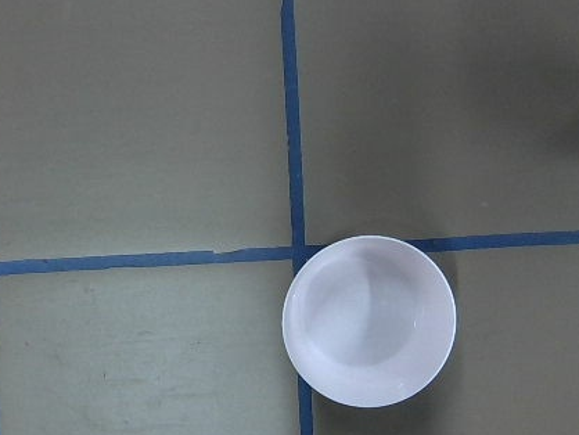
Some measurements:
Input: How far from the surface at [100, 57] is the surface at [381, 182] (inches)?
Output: 8.8
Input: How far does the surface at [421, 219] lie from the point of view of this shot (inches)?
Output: 18.9
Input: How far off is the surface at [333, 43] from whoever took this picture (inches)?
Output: 18.7
